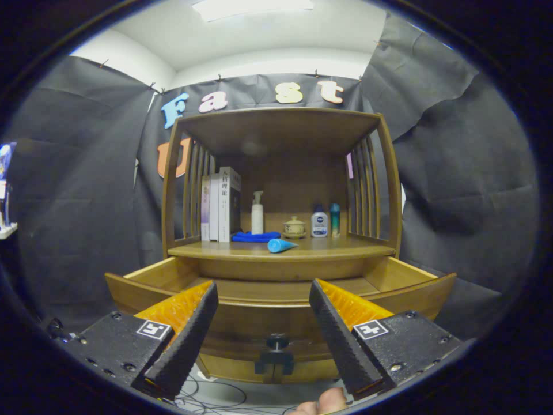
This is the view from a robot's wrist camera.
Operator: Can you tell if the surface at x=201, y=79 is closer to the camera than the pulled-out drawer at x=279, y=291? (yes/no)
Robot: no
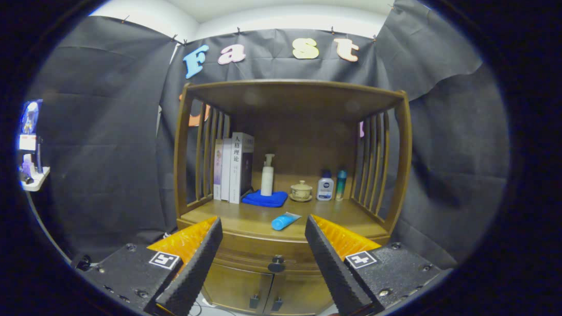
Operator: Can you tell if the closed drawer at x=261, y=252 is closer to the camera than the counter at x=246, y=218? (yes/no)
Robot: yes
